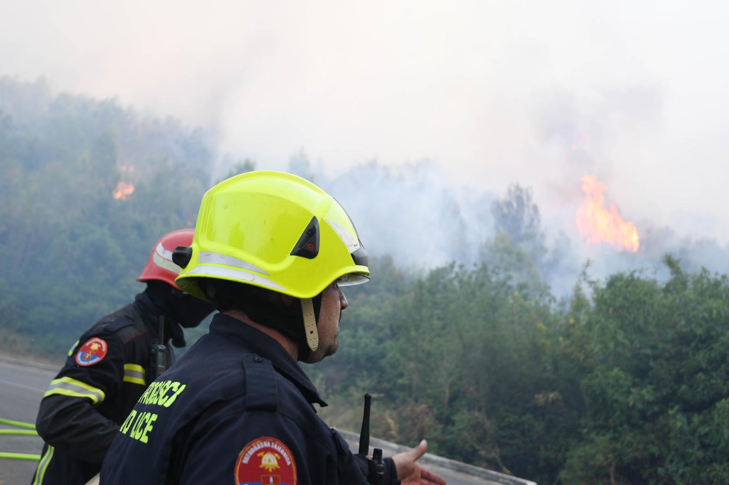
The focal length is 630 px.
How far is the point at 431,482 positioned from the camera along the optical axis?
5.47 feet

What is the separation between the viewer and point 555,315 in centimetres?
1503

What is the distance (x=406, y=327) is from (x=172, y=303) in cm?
1443

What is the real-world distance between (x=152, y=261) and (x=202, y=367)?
6.74ft

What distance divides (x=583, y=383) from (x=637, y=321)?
1534mm

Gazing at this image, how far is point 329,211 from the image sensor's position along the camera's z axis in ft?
5.34

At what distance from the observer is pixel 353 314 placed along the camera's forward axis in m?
23.2

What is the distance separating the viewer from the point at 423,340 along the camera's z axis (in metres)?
16.5

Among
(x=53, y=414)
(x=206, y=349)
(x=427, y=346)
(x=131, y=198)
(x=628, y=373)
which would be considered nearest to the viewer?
(x=206, y=349)

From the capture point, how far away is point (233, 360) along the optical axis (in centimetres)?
133

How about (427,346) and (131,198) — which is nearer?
(427,346)

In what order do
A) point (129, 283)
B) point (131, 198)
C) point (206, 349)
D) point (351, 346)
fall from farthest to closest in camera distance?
point (131, 198), point (129, 283), point (351, 346), point (206, 349)

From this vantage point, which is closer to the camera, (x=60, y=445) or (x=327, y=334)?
(x=327, y=334)

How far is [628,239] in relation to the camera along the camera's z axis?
32.1m

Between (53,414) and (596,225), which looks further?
(596,225)

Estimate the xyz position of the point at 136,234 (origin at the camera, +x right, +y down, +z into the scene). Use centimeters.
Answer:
(-1329, -48, 3647)

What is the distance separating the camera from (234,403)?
3.91 feet

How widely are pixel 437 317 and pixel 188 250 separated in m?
16.3

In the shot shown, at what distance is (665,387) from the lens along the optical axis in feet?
34.6

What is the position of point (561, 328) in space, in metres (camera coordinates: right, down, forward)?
(4.45, 1.94, 14.12)

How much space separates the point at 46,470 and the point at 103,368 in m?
0.53

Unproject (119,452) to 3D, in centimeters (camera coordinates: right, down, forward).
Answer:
(-56, 48, 143)

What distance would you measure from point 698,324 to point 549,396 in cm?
331
